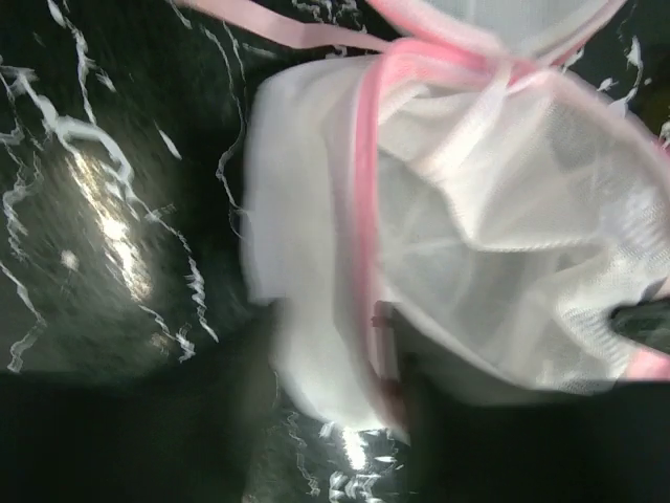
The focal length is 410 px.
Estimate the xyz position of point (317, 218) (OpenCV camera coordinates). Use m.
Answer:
(-0.007, -0.014, 0.150)

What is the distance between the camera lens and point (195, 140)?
155 mm

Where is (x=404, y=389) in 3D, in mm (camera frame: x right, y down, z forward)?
(14, 28, 84)

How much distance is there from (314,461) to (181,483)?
0.199 metres

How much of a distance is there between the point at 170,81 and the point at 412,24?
9.3 centimetres

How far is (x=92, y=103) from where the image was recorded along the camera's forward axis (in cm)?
14.0

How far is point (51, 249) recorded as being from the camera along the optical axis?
0.500 feet

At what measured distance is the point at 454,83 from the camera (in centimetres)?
16.0

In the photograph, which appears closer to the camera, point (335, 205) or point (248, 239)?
point (335, 205)

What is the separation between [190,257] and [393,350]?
0.105 metres

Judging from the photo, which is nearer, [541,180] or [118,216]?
[118,216]

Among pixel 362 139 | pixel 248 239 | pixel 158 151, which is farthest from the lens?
pixel 248 239

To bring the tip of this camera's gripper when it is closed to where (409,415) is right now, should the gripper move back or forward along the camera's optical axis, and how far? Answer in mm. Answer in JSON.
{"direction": "back", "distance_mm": 71}

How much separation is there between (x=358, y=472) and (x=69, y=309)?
0.188m

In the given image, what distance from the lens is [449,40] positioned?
0.156 m

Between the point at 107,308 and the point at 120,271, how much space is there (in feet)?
0.057

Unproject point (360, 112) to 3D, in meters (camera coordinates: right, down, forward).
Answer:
(0.008, -0.046, 0.132)

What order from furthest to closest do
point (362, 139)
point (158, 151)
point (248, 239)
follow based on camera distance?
1. point (248, 239)
2. point (158, 151)
3. point (362, 139)

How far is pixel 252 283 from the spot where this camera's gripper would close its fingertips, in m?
0.050

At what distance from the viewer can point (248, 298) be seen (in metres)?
0.185

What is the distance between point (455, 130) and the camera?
0.161 m

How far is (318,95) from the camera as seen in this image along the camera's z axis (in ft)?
0.479

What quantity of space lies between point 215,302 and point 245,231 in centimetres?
3.5

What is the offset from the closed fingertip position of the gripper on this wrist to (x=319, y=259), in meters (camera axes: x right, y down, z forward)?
(-0.004, -0.018, 0.006)

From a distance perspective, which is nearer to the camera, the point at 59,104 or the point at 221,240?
the point at 59,104

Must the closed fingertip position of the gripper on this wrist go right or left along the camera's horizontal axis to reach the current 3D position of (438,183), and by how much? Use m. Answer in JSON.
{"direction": "right", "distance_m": 0.045}

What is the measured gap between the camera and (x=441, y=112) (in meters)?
0.162
